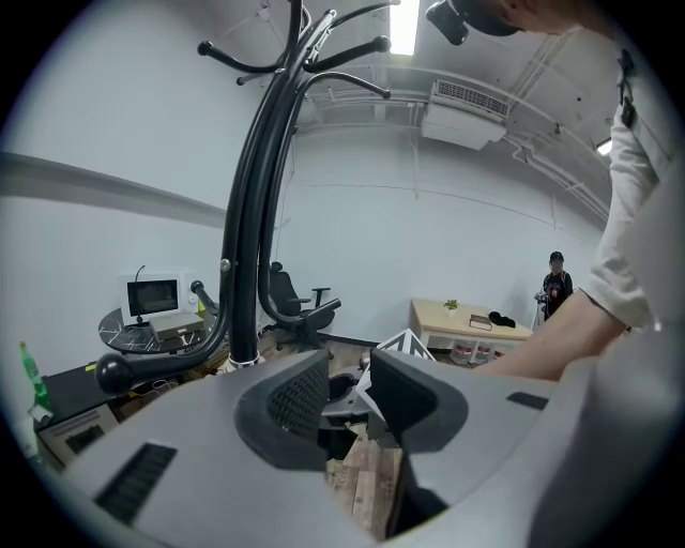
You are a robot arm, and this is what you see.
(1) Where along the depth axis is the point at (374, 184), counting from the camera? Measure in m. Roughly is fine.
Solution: Approx. 1.9 meters.
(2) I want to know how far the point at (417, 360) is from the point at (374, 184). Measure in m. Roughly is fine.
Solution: Approx. 2.2 meters.
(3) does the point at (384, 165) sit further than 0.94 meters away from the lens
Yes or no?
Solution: Yes.
